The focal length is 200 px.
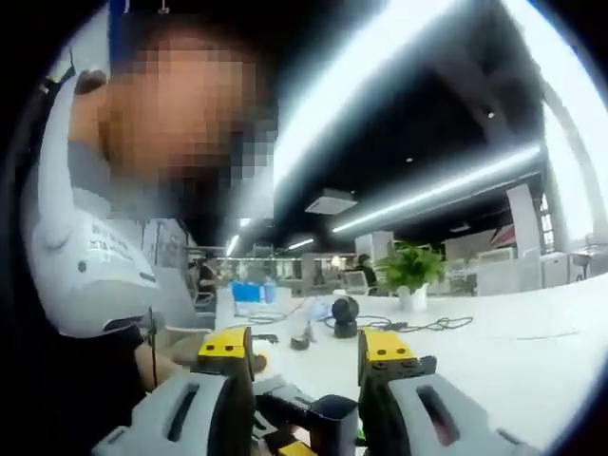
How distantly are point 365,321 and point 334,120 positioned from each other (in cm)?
221.5

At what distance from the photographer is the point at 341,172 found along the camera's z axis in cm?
328.7

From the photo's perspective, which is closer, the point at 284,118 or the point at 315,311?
the point at 315,311

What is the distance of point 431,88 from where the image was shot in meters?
1.450

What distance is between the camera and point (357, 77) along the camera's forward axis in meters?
1.430

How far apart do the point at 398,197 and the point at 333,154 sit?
2.028 metres

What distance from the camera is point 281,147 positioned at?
2606 mm

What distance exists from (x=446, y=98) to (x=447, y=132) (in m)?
0.663

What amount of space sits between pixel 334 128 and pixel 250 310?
2.245 meters

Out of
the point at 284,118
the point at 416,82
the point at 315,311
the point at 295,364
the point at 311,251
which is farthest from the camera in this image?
the point at 311,251

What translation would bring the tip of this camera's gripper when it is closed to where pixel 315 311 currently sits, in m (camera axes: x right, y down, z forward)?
(-0.003, 0.298, 0.761)

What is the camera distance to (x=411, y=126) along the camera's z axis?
211.5cm

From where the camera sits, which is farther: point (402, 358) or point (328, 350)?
point (328, 350)

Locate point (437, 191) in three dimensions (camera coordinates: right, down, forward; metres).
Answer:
(2.466, -0.874, 3.411)

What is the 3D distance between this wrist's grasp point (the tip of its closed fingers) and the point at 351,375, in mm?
315

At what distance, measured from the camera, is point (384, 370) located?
0.210ft

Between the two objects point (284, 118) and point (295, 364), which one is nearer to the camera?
point (295, 364)

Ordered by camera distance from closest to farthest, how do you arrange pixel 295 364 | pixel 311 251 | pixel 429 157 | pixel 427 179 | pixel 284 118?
1. pixel 295 364
2. pixel 284 118
3. pixel 429 157
4. pixel 427 179
5. pixel 311 251

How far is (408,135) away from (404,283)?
91.62 inches

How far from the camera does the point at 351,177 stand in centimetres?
343.0

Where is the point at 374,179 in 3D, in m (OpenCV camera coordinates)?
(1.108, -1.023, 3.457)

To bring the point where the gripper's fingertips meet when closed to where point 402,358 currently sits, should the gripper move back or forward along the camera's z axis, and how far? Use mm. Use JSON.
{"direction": "back", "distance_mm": 59}

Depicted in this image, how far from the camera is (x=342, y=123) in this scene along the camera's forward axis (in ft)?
7.142

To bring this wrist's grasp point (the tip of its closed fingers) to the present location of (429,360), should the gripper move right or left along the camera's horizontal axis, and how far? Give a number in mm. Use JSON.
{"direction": "right", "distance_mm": 153}

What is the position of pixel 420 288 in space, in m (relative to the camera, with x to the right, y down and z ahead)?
(0.487, 0.244, 0.808)

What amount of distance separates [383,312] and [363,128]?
222.0 centimetres

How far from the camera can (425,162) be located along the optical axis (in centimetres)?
284.6
